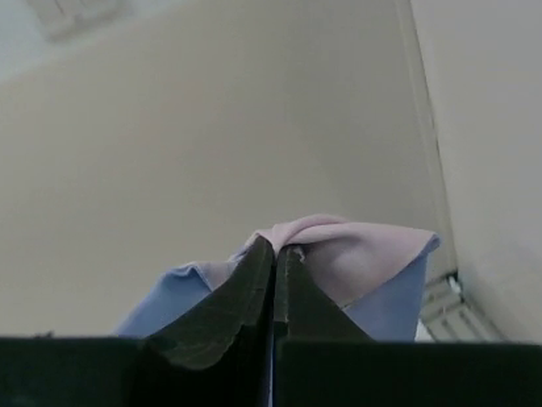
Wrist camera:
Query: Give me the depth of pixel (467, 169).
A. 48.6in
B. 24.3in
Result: B
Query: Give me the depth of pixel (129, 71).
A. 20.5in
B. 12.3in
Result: A
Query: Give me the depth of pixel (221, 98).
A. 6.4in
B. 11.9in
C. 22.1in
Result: C
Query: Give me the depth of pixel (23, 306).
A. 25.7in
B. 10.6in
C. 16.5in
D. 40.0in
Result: A
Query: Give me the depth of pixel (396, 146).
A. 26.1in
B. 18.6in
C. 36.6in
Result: A
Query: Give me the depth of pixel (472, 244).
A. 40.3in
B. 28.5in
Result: B
